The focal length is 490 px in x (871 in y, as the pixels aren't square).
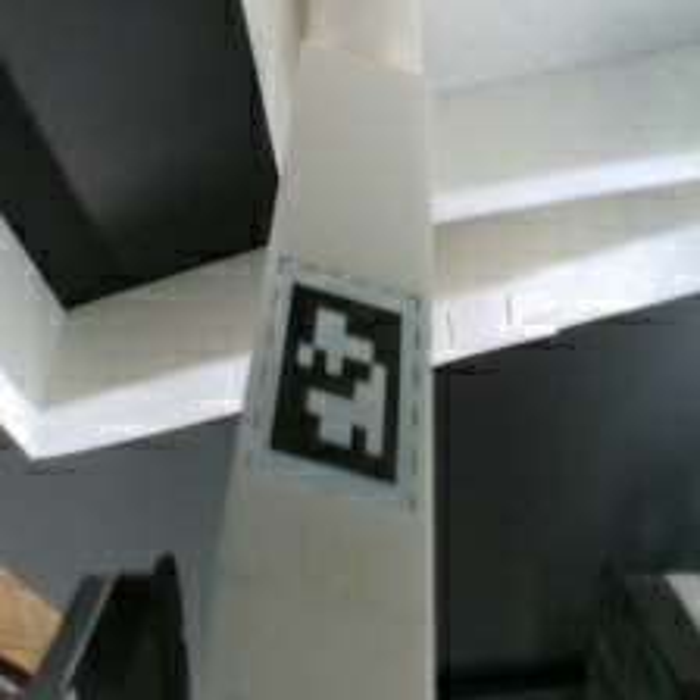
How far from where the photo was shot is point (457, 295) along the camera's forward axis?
16.7cm

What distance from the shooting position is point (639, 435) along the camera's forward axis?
0.261 metres

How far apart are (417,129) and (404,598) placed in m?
0.060

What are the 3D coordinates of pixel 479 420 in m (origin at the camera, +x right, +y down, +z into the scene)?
(0.065, 0.022, 0.256)

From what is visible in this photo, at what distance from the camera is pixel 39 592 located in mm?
382

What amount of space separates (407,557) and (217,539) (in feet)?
0.925

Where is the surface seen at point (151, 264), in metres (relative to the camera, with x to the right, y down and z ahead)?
(-0.085, -0.019, 0.206)

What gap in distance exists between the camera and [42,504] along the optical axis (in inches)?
12.25

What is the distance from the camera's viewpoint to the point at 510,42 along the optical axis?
0.151m

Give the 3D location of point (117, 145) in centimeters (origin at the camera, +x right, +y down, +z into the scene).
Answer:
(-8.5, -4.0, 17.7)

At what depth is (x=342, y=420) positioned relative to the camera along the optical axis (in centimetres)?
8.0

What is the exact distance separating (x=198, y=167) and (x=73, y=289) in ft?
0.249

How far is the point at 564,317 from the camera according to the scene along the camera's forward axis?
170 millimetres

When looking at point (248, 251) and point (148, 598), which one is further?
point (248, 251)

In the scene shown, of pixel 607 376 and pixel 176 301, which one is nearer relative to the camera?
pixel 176 301

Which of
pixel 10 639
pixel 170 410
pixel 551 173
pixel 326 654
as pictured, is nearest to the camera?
pixel 326 654

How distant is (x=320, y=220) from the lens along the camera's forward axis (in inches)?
3.73

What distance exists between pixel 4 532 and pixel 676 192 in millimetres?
393

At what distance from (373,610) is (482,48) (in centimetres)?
11.6

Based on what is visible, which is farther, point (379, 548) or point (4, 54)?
point (4, 54)

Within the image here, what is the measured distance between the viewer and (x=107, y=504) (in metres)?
0.310

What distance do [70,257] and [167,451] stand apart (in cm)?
9.1

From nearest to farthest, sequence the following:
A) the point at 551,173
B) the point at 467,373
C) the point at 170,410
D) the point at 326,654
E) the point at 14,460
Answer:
the point at 326,654 < the point at 551,173 < the point at 170,410 < the point at 467,373 < the point at 14,460
